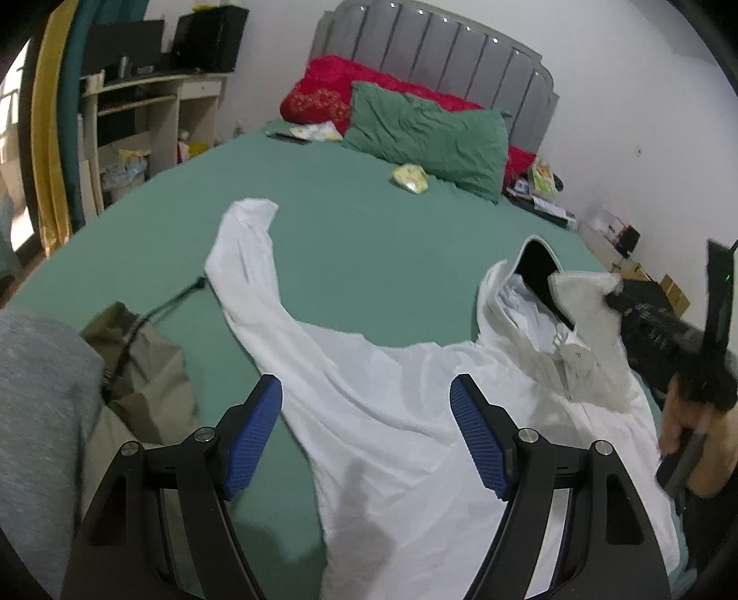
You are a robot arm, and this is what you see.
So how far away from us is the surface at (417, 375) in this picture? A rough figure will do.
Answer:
27 cm
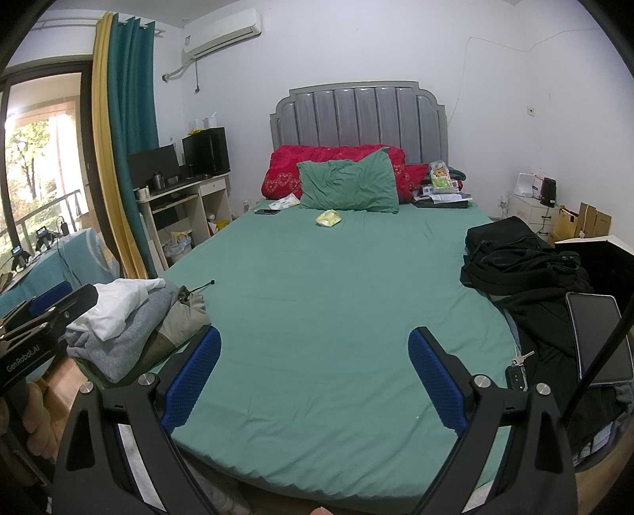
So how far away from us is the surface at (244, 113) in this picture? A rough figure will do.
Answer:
184 cm
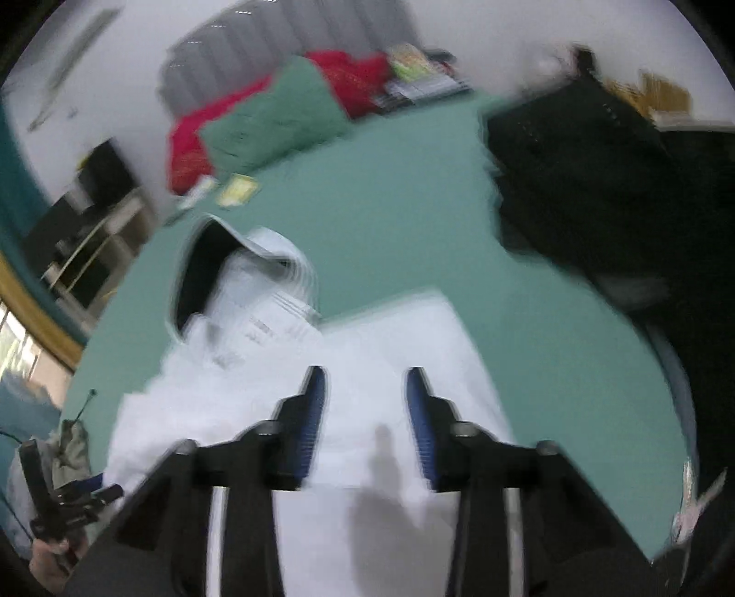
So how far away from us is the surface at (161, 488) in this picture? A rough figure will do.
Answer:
5 cm
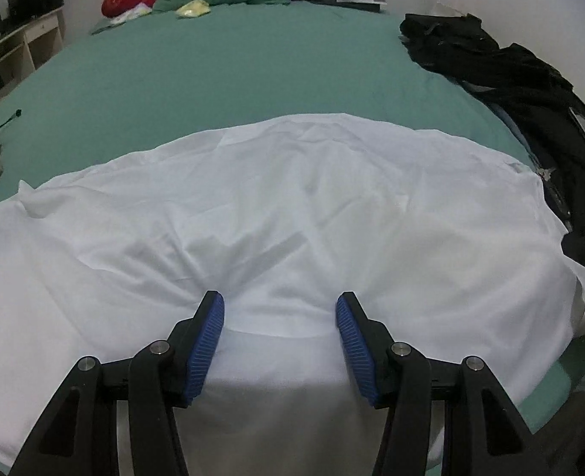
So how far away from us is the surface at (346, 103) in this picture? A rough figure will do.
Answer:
23 cm
